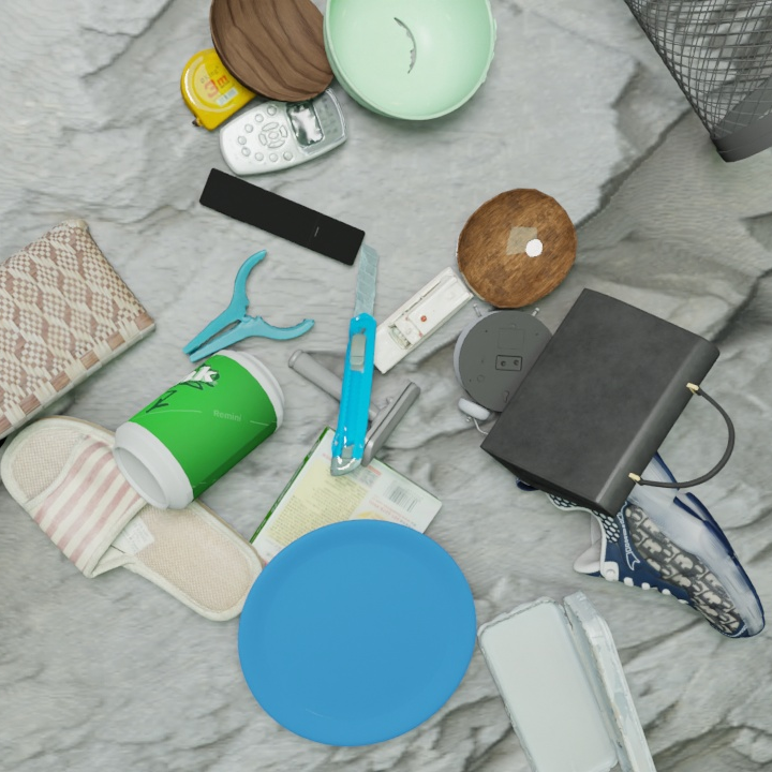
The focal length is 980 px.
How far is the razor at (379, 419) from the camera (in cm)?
90.5
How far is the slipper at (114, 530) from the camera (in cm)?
88.9
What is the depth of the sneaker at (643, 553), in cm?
94.8
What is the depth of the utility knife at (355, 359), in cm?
88.1
